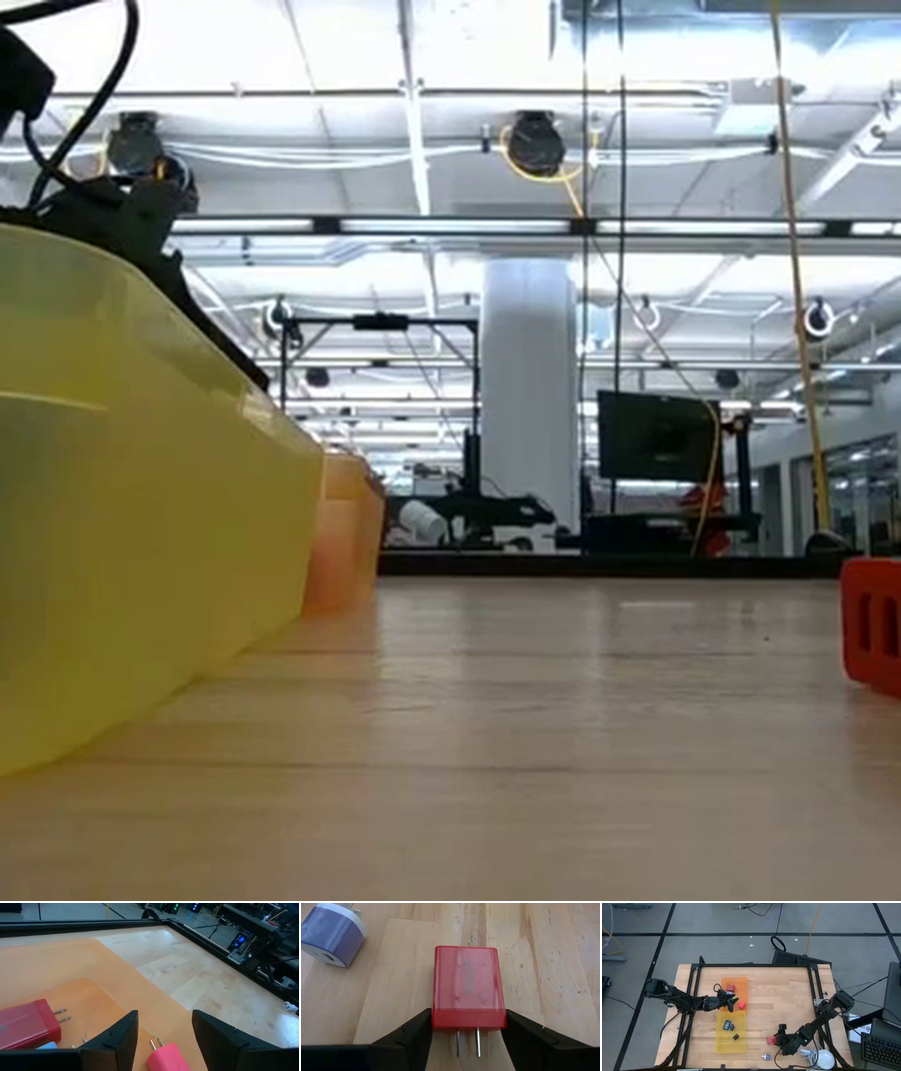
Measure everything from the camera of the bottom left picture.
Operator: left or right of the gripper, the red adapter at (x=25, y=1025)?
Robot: left
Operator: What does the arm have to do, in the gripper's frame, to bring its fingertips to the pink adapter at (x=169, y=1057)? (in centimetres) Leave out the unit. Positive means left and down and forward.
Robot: [-0.9, 6.8, 3.0]
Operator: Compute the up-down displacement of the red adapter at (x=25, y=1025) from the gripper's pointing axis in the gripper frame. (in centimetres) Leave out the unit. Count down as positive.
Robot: 2.3
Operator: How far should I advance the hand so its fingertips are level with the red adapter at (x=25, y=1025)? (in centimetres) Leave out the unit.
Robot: 2.0
